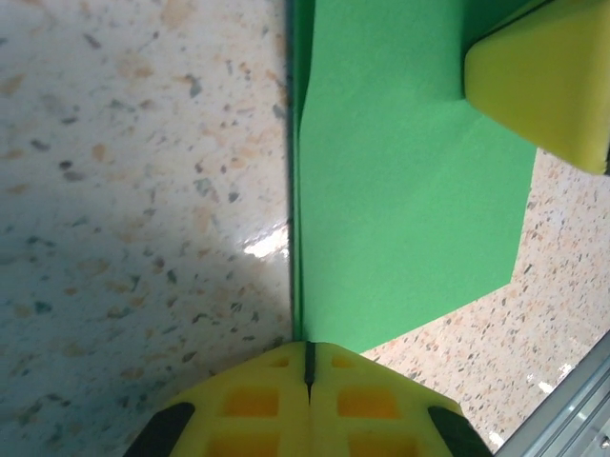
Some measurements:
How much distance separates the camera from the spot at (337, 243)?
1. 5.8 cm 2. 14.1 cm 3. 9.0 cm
3
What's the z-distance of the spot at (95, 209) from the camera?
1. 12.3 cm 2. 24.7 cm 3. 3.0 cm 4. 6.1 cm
4
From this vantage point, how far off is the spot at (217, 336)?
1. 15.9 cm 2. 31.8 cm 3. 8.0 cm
3
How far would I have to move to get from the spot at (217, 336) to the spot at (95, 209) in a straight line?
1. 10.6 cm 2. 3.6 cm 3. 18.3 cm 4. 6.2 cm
2
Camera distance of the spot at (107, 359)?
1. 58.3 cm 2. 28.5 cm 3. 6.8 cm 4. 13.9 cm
3
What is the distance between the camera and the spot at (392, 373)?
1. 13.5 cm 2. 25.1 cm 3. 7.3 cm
3
